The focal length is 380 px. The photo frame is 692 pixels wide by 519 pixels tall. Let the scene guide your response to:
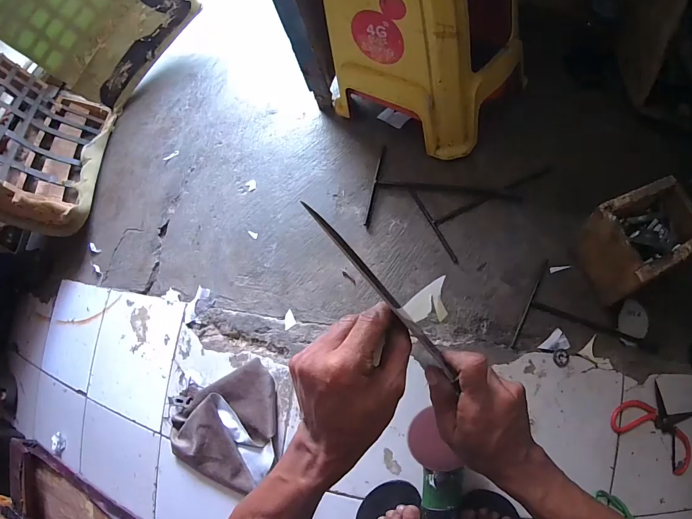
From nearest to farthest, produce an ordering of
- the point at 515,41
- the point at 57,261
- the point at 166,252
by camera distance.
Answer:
the point at 515,41 → the point at 166,252 → the point at 57,261

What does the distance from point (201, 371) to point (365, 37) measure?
2.335 ft

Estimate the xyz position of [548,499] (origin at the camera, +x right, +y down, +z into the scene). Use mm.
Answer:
(180, 219, 255)

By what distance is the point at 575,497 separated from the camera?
248mm

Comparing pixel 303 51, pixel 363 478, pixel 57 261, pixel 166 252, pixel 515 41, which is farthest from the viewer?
pixel 57 261

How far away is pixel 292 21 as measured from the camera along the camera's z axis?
653 mm

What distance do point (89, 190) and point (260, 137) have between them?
1.886ft

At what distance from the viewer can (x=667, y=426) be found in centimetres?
43.7

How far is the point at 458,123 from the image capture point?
2.205ft

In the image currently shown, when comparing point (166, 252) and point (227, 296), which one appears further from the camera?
point (166, 252)

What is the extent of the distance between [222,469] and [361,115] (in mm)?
828

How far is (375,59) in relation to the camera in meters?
0.640

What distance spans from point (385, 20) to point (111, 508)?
1127mm

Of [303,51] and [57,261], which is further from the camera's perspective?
[57,261]

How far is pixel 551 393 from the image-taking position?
1.748ft

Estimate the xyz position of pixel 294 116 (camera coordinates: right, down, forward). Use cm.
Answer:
(-14.1, -36.8, 92.0)

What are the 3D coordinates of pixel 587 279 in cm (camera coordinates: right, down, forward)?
(44.2, 3.0, 58.9)

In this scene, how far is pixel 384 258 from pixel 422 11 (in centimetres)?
44.7

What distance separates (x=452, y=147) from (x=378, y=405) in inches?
23.44

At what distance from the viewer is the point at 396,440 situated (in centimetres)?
57.1

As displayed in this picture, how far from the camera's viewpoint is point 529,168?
711mm

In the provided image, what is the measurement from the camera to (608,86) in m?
0.673

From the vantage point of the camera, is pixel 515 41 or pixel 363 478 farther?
pixel 515 41
